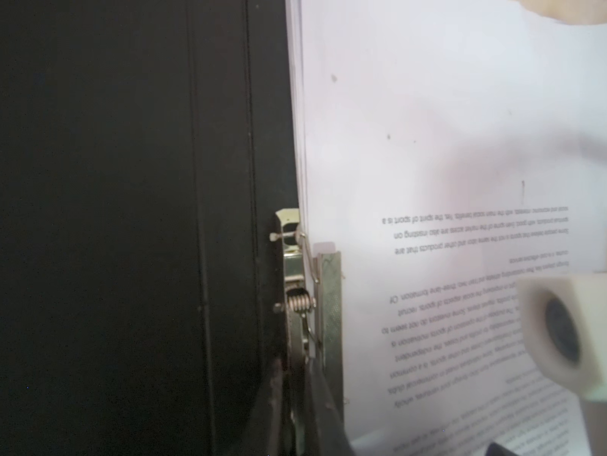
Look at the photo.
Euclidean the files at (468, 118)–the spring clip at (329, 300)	11 cm.
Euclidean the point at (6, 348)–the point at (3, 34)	8 cm.
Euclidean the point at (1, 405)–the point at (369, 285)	12 cm.
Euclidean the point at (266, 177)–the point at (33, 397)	9 cm.
